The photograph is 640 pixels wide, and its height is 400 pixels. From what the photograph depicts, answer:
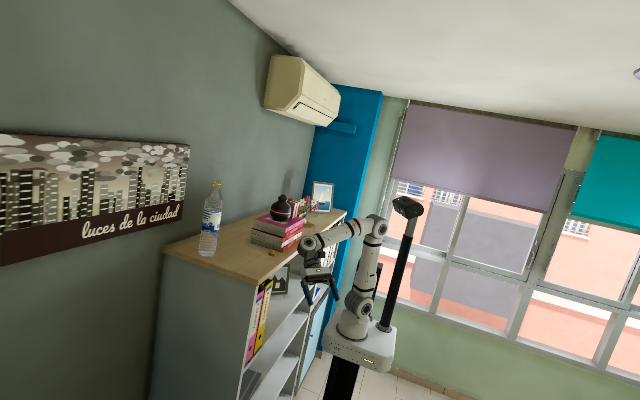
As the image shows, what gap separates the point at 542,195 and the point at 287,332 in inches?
79.38

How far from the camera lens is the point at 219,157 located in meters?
1.407

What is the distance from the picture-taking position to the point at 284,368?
2063 mm

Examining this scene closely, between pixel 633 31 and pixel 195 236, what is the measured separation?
5.304 ft

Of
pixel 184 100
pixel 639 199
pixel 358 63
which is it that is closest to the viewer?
pixel 184 100

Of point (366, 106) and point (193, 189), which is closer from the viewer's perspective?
point (193, 189)

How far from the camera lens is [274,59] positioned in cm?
158.6

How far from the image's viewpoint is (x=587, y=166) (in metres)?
2.167

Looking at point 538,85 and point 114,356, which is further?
point 538,85

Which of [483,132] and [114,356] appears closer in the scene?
[114,356]

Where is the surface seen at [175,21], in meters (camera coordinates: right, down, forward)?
(-0.469, -0.579, 1.000)

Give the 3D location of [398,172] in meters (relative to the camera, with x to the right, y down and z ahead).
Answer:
(0.634, -0.222, 2.491)

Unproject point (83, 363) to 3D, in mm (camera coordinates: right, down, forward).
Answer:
(-759, 525, 990)

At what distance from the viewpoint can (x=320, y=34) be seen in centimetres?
137.7

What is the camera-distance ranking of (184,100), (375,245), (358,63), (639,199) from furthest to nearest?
(639,199), (358,63), (375,245), (184,100)

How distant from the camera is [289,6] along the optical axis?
1142 mm

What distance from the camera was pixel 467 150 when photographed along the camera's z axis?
91.51 inches

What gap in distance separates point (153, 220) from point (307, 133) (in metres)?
1.540

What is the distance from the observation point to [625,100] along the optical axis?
1.414 meters

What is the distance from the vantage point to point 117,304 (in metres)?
1.061

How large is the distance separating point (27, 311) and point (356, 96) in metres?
2.228

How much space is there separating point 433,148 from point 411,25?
143.4 centimetres

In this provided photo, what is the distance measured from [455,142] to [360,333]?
1.610 meters
